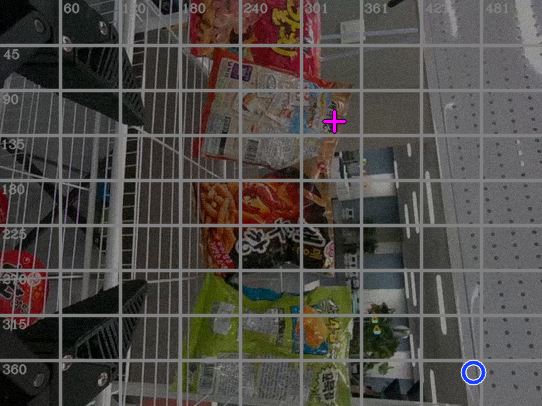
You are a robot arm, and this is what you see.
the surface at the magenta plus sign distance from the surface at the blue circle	38.7 cm.
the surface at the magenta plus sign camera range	50.7 cm.
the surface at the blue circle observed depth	41.9 cm.
